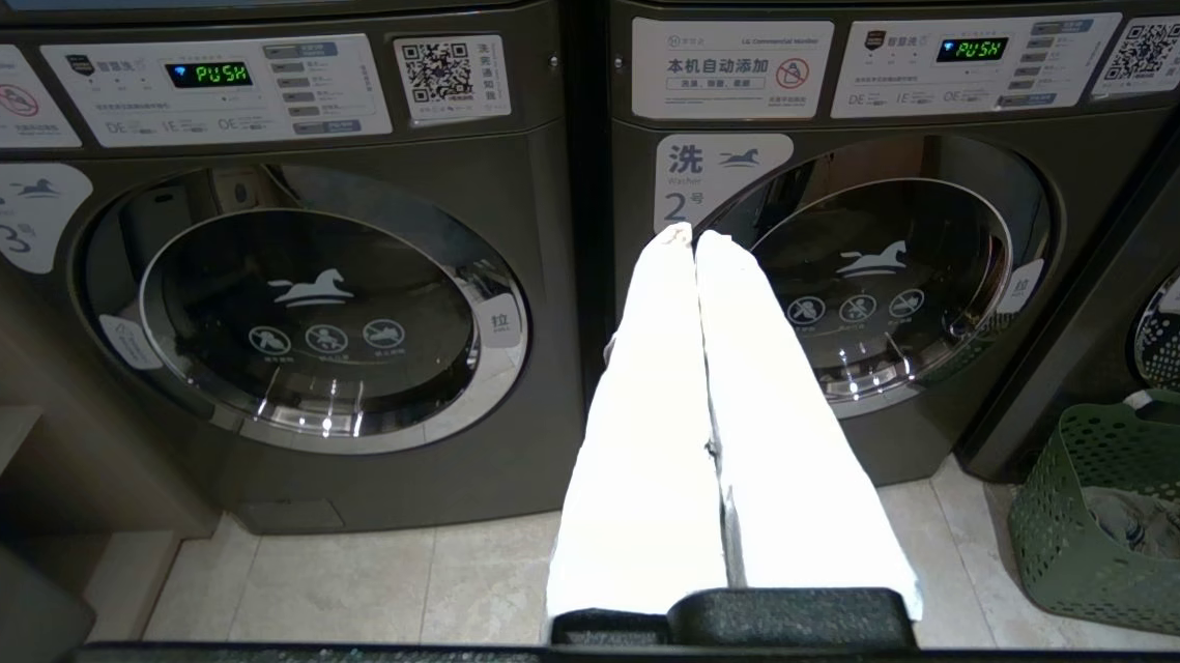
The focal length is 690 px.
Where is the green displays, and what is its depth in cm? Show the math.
Position in the image: (208, 75)
Edge pixels: (169, 76), (249, 73)
Apparent size = √((249 − 169)² + (76 − 73)²) = 80 px
True size ≈ 7.2 cm
Distance = focal length × true size ÷ apparent size = 690 × 7.2 ÷ 80 = 62.1 cm
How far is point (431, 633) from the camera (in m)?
1.16
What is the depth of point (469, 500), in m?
1.24
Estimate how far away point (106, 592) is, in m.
1.22
